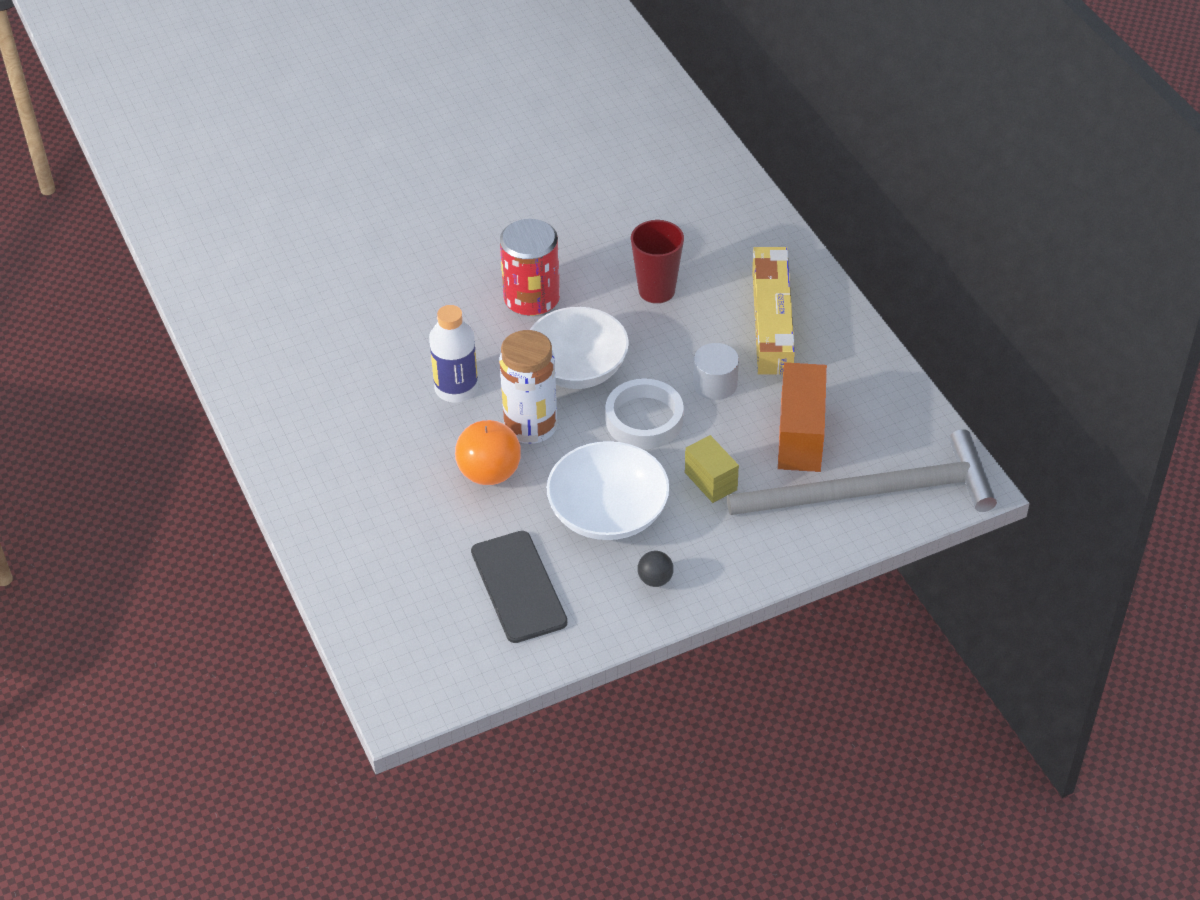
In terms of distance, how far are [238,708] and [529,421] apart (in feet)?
3.154

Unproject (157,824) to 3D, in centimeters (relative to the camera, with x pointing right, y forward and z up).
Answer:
(-65.8, 311.0, -55.7)

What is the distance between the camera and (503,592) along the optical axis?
2409 millimetres

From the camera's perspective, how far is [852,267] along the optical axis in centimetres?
317.8

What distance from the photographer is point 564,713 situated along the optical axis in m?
3.231

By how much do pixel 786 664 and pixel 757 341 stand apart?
0.801 m

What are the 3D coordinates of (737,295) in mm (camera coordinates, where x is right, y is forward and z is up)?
(180, 2738, 202)

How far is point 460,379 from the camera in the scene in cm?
258.9

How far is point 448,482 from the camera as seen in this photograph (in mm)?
2531

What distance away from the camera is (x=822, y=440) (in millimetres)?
2491

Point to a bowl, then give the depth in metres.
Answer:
(607,490), 2.514 metres

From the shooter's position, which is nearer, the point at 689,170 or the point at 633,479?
the point at 633,479

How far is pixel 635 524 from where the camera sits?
2.475 m

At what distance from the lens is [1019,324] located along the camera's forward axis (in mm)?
2753

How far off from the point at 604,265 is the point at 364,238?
32.9 cm

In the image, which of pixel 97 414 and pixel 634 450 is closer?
pixel 634 450

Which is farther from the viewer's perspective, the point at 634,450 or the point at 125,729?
the point at 125,729

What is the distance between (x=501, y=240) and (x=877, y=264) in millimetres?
692
